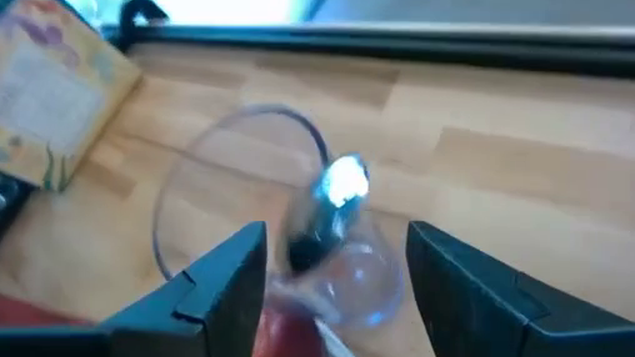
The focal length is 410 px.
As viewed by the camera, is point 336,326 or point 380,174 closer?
point 336,326

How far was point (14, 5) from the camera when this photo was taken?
1.383 ft

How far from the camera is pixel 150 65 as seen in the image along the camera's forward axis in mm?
555

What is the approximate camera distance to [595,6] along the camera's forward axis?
118.0cm

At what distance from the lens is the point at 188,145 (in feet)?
1.43

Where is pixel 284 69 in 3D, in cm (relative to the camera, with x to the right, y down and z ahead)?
(-3.4, -11.2, 41.7)

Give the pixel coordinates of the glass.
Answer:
(238, 189)

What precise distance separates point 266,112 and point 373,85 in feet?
0.36

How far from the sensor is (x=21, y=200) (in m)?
0.54

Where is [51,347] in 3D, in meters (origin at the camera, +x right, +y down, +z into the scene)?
(-0.022, 0.014, 0.033)

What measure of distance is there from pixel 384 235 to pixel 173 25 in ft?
1.42

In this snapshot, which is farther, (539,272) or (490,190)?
(490,190)

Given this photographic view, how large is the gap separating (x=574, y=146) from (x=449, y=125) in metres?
0.08

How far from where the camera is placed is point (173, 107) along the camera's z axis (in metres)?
0.48

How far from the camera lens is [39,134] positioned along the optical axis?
47.0 cm

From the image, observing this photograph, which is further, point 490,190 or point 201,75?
point 201,75

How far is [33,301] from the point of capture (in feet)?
1.45

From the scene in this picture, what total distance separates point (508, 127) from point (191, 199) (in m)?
0.28
